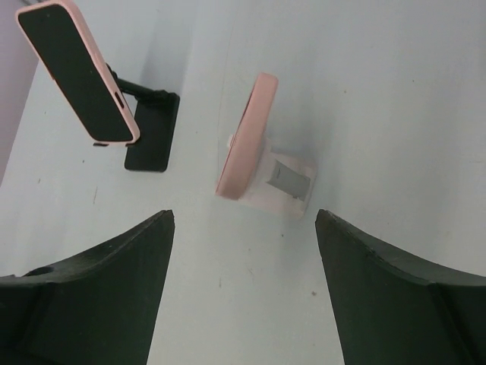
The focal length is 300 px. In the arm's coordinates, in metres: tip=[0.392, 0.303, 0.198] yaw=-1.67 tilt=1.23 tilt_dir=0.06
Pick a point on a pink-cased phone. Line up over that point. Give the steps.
Pink-cased phone: pixel (81, 26)
Where the gripper would land: (317, 248)
Offset right in the picture ~ -0.162 m
Offset up in the picture ~ 0.191 m
Picture right, in the arm's axes = (cos(yaw), sin(yaw)) = (cos(-1.67), sin(-1.67)) = (-0.099, -0.995)
Picture up, in the arm's axes = (-sin(yaw), cos(yaw)) = (0.995, -0.099)
Move = offset right * picture right + offset up * picture up = -0.162 * (-0.099, -0.995) + 0.191 * (0.995, -0.099) = (0.206, 0.142) m
Goal = tip + move = (0.392, 0.303) + (0.206, 0.142) = (0.598, 0.445) m
Distance to move = sqrt(0.206**2 + 0.142**2) = 0.250 m
Lined up before the move (within 0.02 m)? 0.250 >= 0.02, so no
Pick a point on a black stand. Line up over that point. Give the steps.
Black stand: pixel (157, 106)
Where the gripper would land: (317, 248)
Offset right in the picture ~ -0.203 m
Offset up in the picture ~ 0.204 m
Picture right, in the arm's axes = (cos(yaw), sin(yaw)) = (cos(-1.67), sin(-1.67)) = (-0.099, -0.995)
Picture up, in the arm's axes = (-sin(yaw), cos(yaw)) = (0.995, -0.099)
Move = offset right * picture right + offset up * picture up = -0.203 * (-0.099, -0.995) + 0.204 * (0.995, -0.099) = (0.223, 0.182) m
Goal = tip + move = (0.392, 0.303) + (0.223, 0.182) = (0.615, 0.485) m
Distance to move = sqrt(0.223**2 + 0.182**2) = 0.288 m
Lined up before the move (within 0.02 m)? 0.288 >= 0.02, so no
